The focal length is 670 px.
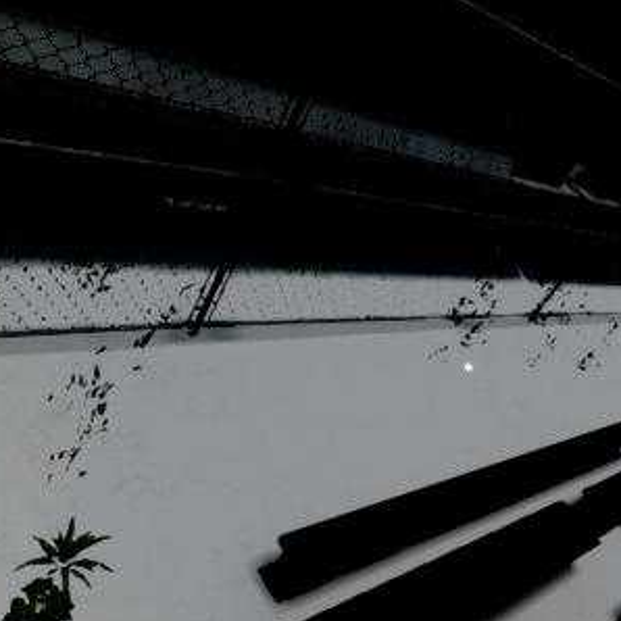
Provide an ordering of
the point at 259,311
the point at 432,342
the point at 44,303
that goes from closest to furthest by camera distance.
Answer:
the point at 44,303, the point at 259,311, the point at 432,342

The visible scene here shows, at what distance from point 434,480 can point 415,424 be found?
0.64 meters

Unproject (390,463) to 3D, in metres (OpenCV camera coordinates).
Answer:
(0.68, 1.27, 5.41)

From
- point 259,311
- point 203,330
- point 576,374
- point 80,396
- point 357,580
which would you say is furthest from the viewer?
point 576,374

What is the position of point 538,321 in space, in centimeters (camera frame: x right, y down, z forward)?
(323, 17, 903)

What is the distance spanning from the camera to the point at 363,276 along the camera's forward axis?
735 centimetres

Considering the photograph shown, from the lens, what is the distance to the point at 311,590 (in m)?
4.15

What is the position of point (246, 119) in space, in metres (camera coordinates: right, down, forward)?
(-0.44, -1.42, 5.24)

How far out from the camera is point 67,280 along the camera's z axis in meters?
5.22

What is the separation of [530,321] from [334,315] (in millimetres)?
3560

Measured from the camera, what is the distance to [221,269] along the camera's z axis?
17.1ft

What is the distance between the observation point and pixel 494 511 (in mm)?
5484

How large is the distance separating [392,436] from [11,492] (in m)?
2.96

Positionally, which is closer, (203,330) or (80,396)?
(80,396)

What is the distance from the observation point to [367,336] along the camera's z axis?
22.1ft

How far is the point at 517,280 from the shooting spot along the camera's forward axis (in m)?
9.37

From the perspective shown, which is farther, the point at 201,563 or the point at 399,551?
the point at 399,551

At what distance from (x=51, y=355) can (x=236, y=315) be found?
5.28 ft

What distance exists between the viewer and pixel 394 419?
5.89m

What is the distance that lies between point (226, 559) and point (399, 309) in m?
3.84

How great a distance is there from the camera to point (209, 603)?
12.6 feet

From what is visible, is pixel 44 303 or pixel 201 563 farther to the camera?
pixel 44 303

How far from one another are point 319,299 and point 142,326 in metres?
1.99
